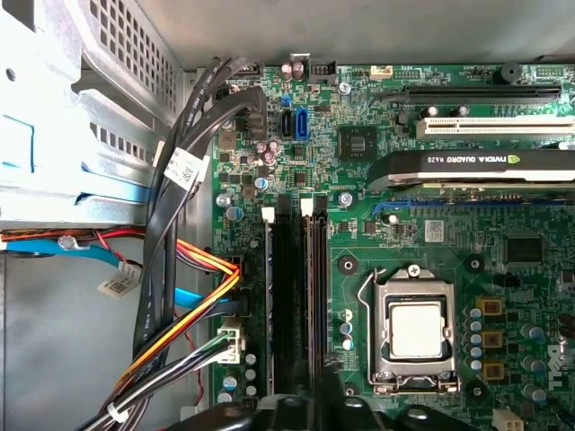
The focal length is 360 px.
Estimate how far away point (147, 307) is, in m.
0.152
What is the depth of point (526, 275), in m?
0.207
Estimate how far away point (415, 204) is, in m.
0.198
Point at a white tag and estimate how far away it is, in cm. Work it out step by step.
Location: (184, 166)
Opposite edges: (175, 183), (191, 154)
Size in the image = sqrt((191 - 175)**2 + (183 - 154)**2) = 33 px
Physical size ~ 1.3 cm
Depth = focal length * physical size / size in the image = 360 * 1.3 / 33 = 14.2 cm
